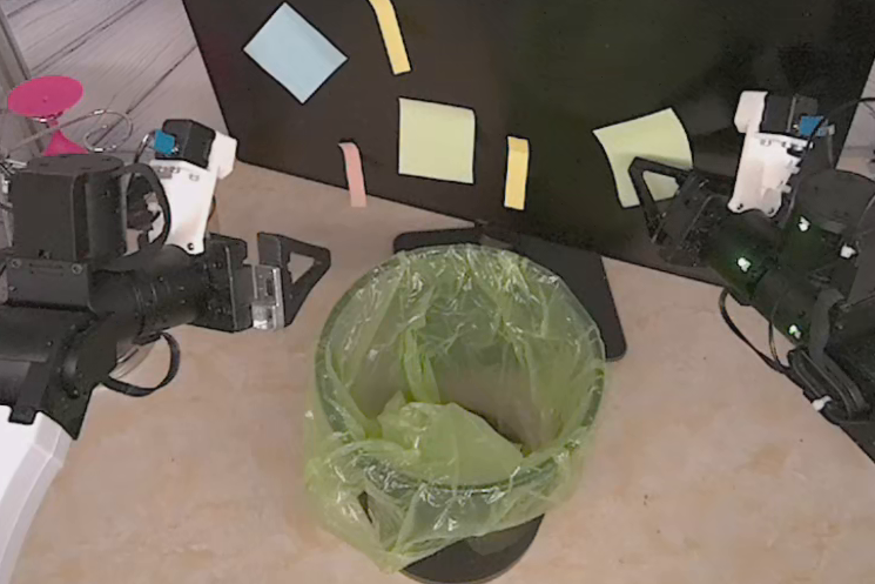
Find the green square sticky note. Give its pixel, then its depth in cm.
(436, 140), 82.9 cm
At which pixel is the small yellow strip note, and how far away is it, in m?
(518, 148), 0.822 m
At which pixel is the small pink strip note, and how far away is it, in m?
(356, 180), 0.931 m
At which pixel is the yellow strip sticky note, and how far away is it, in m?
(397, 54), 0.772 m
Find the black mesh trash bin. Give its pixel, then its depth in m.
(455, 386), 0.884 m
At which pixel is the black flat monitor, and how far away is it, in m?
(500, 74), 0.980 m
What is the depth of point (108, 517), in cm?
90.8
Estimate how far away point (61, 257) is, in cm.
51.5
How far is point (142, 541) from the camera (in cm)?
89.3
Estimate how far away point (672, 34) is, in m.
0.893
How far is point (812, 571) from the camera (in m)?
0.867
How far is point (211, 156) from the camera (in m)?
0.630
